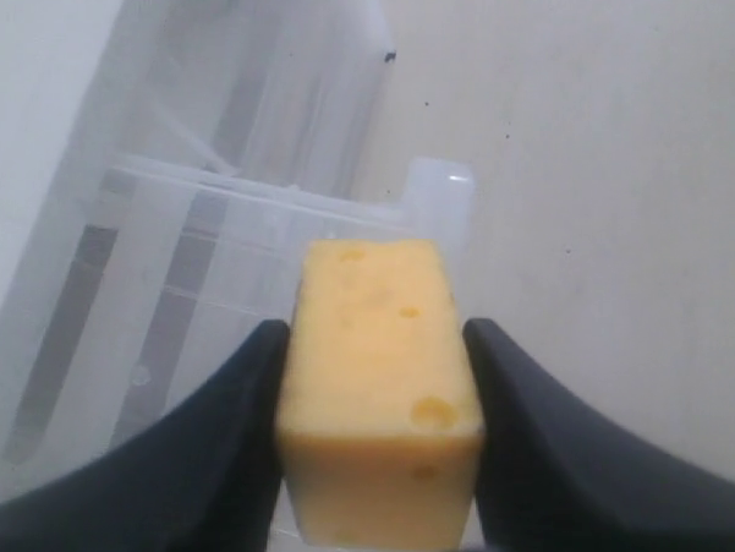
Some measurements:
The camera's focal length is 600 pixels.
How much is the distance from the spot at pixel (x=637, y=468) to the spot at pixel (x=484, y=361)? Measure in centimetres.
My estimate is 4 cm.
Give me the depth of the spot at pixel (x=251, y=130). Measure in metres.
I'd estimate 0.29 m.
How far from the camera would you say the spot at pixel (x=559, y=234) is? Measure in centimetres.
Depth: 37 cm.
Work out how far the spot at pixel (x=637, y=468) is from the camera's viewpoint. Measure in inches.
Approximately 3 in.
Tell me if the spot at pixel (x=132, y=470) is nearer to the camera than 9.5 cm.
Yes.
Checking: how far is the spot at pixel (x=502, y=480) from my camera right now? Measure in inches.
Estimated at 3 in.
